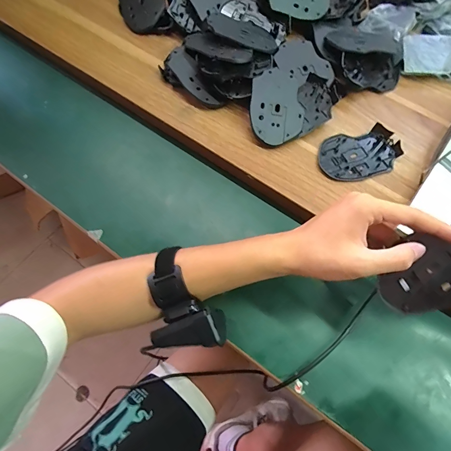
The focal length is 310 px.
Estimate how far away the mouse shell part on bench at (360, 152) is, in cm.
42.1
